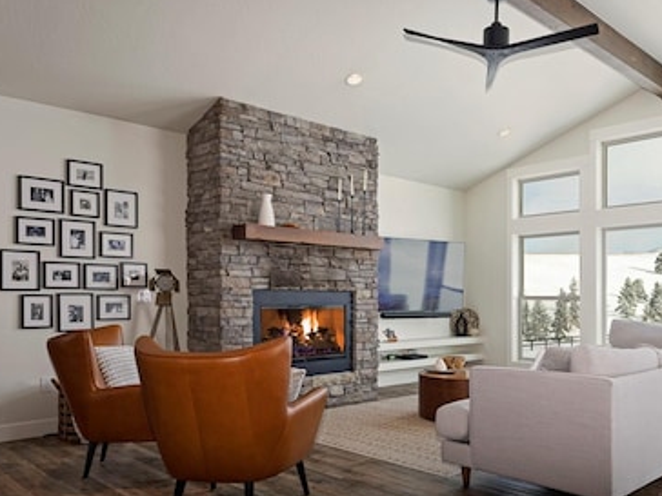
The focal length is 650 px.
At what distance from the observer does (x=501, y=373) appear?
3433mm

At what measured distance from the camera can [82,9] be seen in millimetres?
4703

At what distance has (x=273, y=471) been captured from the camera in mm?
3219

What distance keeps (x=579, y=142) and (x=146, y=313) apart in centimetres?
529

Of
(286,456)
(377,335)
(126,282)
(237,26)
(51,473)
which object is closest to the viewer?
(286,456)

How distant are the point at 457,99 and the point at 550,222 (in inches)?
89.6

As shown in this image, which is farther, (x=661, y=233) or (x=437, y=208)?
(x=437, y=208)

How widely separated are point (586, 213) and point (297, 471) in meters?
5.17

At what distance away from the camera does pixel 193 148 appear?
6421 mm

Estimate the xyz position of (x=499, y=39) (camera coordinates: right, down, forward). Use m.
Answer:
(1.05, -1.29, 4.00)

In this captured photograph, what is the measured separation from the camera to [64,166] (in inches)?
228

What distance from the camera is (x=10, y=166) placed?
553 centimetres

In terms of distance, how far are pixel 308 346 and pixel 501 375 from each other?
11.1 ft

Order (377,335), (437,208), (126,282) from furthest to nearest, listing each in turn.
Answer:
(437,208), (377,335), (126,282)

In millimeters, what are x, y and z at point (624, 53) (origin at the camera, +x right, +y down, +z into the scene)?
(2645, -1751, 5696)

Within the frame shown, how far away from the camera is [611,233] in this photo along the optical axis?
24.4ft

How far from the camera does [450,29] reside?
5.43 meters

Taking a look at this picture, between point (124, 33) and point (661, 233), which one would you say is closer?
point (124, 33)

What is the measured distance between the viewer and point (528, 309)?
8390 mm

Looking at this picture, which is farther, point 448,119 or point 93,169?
point 448,119

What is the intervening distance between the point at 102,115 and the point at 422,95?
2949 millimetres

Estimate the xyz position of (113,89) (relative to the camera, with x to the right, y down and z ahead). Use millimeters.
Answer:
(-1737, -1270, 5640)

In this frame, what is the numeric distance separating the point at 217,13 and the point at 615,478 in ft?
13.4
